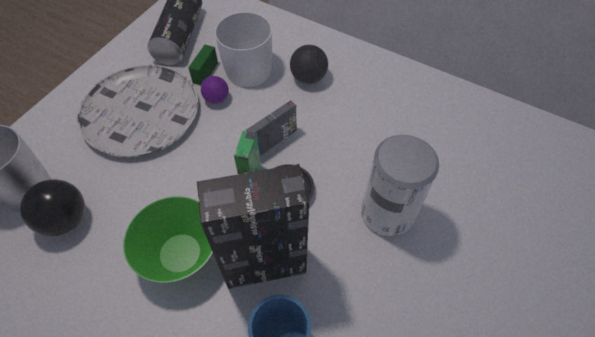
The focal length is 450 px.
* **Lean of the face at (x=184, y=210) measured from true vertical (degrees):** 30 degrees
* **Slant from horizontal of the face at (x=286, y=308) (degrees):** 89 degrees
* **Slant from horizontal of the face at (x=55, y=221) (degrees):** 64 degrees
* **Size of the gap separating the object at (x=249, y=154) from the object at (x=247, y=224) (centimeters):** 8.2 cm
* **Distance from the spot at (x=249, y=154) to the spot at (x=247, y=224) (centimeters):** 15.2 cm
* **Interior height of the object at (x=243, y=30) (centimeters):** 7.1 cm
